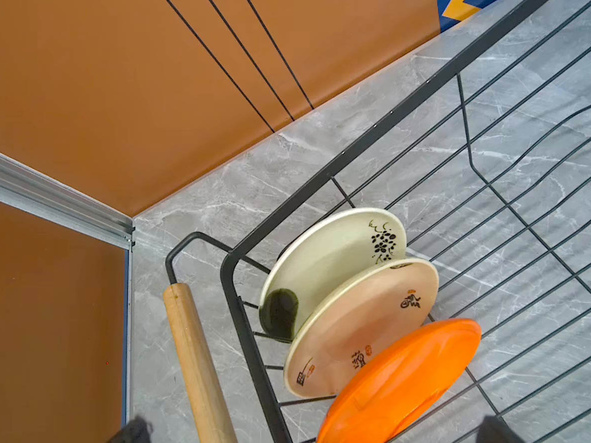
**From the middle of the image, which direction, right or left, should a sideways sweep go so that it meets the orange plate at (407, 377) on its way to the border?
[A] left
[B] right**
[B] right

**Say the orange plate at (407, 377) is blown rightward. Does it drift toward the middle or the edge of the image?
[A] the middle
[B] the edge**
[B] the edge

